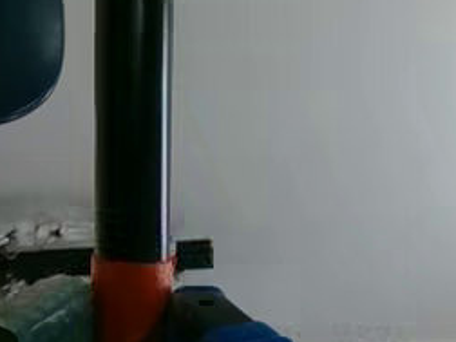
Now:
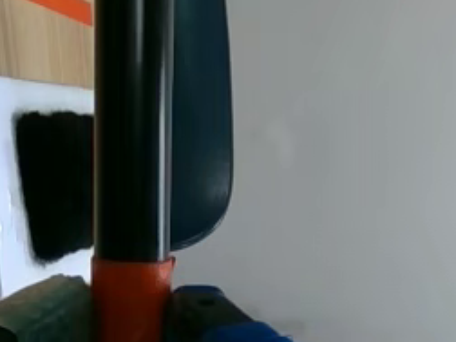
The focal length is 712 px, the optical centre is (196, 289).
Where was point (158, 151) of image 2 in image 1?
moved
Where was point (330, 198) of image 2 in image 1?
[203, 79]
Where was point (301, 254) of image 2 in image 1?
[176, 141]
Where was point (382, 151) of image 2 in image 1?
[254, 27]
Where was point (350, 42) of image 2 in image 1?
out of view
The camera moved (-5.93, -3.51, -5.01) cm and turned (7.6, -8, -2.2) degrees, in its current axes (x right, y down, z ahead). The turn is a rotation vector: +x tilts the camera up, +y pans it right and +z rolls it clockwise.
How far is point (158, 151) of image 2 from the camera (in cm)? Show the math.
In image 1: it moved, so can't triangulate
Depth ≈ 11.5 cm
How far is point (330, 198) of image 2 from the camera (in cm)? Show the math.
In image 1: (203, 79)
Lens distortion: small
Corrected for the turn = (203, 79) rotated by (-7.6, 8, 2.2) degrees = (308, 179)
Parallax in x = 308 - 330 = -22 px
Pixels from centre = 308 - 196 = 112 px
Depth = (focal length * move right - pixels from centre * move ahead) / parallax = (712 * (-5.93) - 112 * (-5.01)) / (-22) = (-4222.16 - (-561.12)) / (-22) = -3661.04 / (-22) = 166.4 cm
